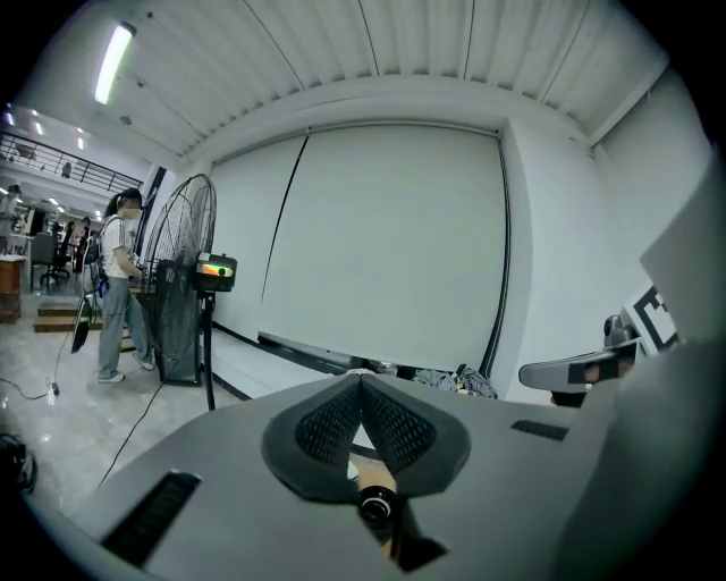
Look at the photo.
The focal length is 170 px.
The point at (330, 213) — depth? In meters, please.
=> 1.099 meters.
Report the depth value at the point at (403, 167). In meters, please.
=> 0.995 meters.
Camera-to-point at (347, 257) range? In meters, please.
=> 1.067 meters.
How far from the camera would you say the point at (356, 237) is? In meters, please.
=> 1.056 meters.
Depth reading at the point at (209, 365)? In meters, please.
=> 0.577 meters.
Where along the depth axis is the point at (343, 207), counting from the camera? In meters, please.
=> 1.081 meters.
